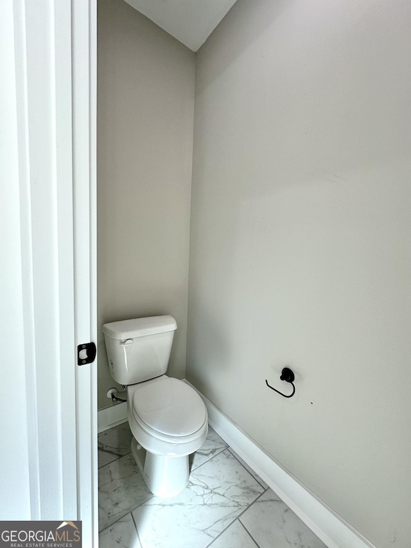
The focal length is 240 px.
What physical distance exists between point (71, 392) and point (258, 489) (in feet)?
3.95

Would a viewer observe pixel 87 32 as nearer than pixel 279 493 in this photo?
Yes

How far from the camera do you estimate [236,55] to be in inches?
52.2

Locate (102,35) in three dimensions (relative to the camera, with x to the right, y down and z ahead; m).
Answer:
(-0.56, -1.29, 1.30)

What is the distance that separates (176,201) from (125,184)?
14.5 inches

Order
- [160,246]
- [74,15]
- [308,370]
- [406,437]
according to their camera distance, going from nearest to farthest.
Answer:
1. [74,15]
2. [406,437]
3. [308,370]
4. [160,246]

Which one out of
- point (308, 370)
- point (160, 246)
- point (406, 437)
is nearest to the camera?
point (406, 437)

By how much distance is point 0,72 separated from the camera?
19.3 inches

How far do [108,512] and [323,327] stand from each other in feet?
4.26

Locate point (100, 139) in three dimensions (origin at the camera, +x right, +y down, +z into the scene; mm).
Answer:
(-592, -757, 1354)

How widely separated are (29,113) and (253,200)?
39.0 inches

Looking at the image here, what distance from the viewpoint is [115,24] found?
1339 millimetres

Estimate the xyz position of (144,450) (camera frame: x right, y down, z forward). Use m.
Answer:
(-0.35, 1.03, 1.40)

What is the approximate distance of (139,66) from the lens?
56.7 inches

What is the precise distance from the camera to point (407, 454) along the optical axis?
0.81m

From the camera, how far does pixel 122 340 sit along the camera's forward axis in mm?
1342

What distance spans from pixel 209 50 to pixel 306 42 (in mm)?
785

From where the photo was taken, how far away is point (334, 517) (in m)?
1.02

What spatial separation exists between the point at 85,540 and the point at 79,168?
1024 millimetres

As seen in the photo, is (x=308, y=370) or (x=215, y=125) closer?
(x=308, y=370)

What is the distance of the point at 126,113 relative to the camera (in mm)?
1429

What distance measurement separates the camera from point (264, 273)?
1.24 m

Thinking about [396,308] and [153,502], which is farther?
[153,502]
